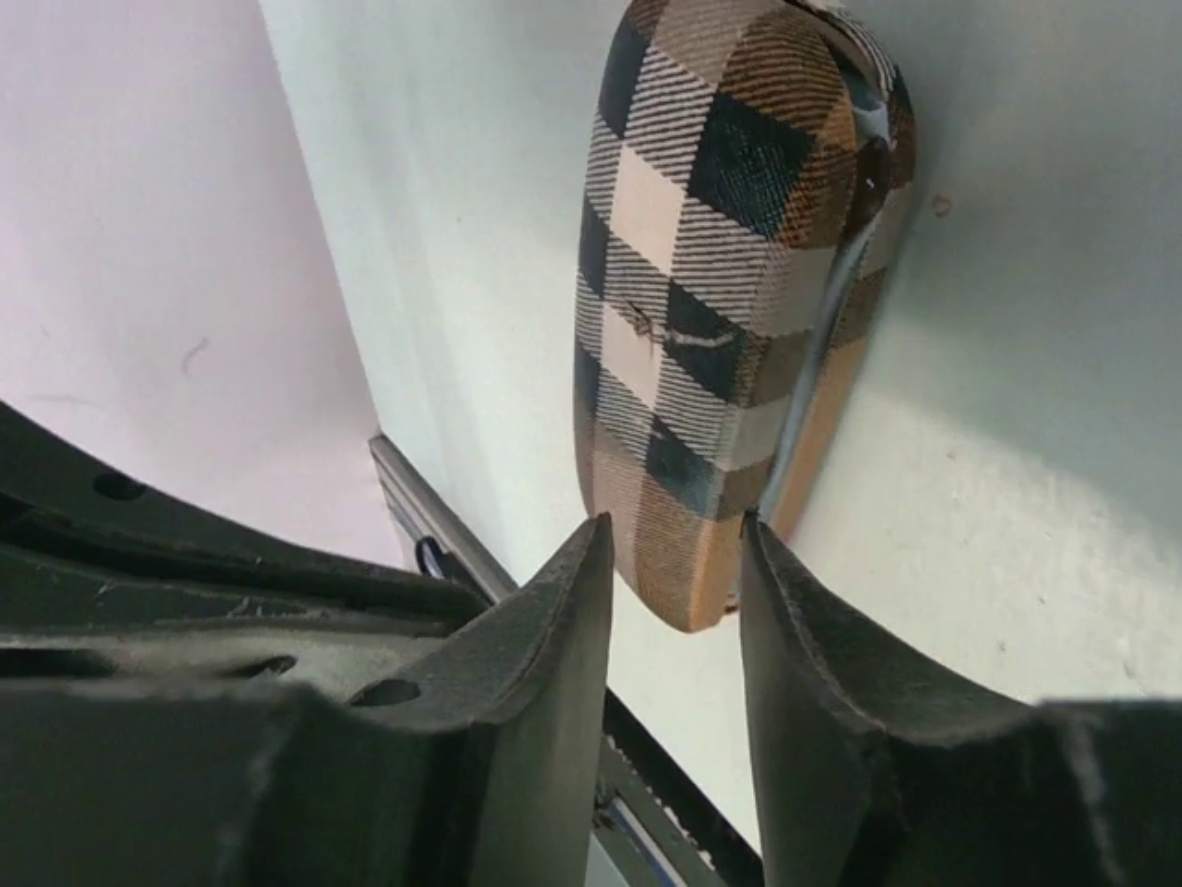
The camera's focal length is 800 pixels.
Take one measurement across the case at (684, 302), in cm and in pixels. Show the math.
True span ≈ 6.0 cm
Edge pixels: (579, 278), (865, 344)
Span in pixels = √((865 - 579)² + (344 - 278)²) = 294 px
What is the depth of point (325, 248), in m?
0.669
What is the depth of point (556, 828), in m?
0.076
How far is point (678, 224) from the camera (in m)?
0.135
